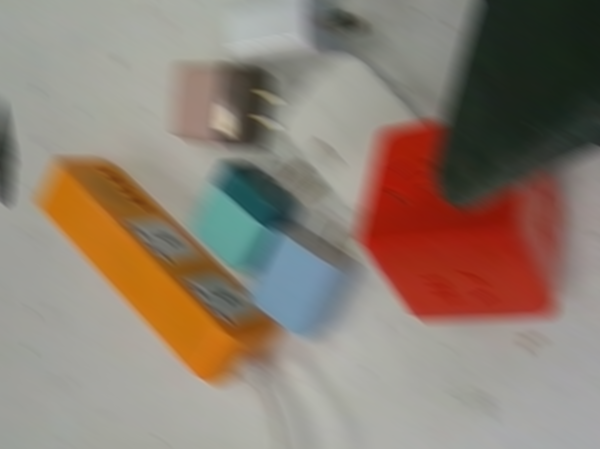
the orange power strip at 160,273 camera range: 0.387 m
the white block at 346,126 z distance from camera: 0.346 m
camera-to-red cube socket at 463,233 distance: 0.255 m
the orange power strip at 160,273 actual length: 0.157 m
